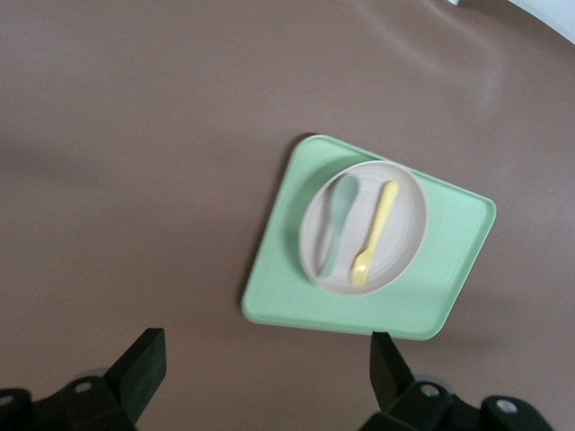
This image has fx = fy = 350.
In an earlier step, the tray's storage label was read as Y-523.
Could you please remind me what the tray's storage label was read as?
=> Y-523
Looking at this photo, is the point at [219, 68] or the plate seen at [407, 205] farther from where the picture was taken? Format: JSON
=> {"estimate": "plate seen at [407, 205]"}
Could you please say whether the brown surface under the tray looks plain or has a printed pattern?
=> It looks plain.
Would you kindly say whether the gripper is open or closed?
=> It is open.
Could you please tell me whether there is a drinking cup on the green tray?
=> No, there isn't.
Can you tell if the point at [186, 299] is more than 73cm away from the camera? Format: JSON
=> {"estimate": false}
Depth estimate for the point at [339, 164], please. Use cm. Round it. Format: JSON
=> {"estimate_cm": 45}
